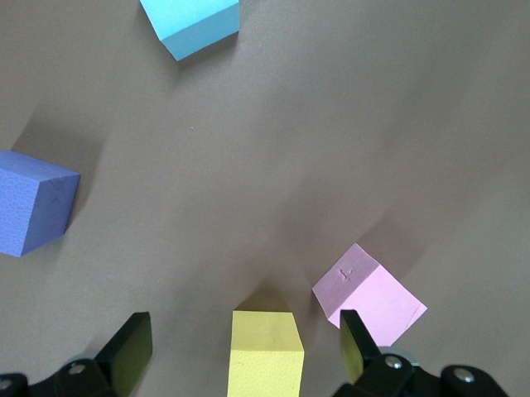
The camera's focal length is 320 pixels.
To line up with the pink block at <370, 295>, the gripper should sidestep right.
If the pink block at <370, 295> were picked up and set down at the yellow block at <267, 352>, it would have traveled across the image to the left.
